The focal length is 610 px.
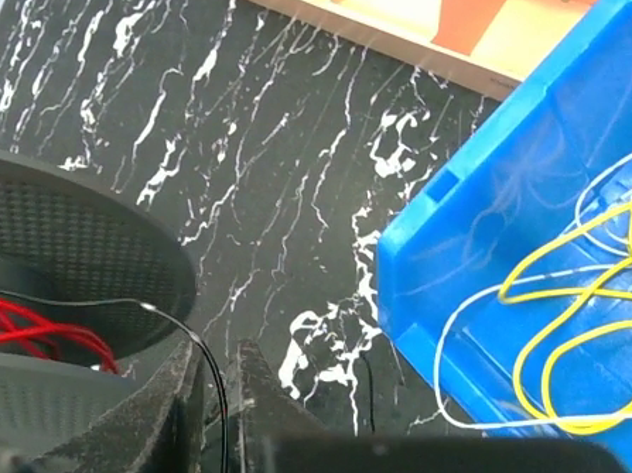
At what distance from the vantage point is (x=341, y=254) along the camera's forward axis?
37.9 centimetres

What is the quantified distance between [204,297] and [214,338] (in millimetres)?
31

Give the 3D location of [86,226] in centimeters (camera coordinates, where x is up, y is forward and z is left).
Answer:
(0.3, 20.2, 7.8)

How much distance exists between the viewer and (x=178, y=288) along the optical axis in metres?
0.25

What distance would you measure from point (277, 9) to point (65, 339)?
317 millimetres

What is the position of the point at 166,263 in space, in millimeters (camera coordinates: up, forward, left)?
(-10, 231, 58)

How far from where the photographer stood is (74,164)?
0.55m

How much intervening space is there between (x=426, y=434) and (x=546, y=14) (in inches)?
9.16

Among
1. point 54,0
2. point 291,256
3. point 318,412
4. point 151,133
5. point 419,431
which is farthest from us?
point 54,0

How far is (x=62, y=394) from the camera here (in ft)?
0.52

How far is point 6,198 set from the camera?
18.2cm

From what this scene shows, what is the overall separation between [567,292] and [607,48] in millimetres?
118

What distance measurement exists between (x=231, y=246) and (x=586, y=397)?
238 millimetres

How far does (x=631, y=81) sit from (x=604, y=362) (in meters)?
0.12

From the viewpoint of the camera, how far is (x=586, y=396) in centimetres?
28.6

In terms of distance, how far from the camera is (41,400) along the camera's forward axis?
6.22 inches

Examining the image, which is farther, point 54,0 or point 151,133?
point 54,0

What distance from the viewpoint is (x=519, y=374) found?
11.15 inches

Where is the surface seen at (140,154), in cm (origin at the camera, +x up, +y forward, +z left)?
(6.8, 50.2, 14.7)

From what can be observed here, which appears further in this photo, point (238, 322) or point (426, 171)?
point (238, 322)

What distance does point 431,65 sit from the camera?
36.9cm

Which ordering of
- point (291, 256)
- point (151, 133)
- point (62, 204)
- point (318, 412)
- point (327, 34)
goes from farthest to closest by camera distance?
point (151, 133) > point (327, 34) > point (291, 256) > point (318, 412) > point (62, 204)

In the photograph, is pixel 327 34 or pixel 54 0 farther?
pixel 54 0
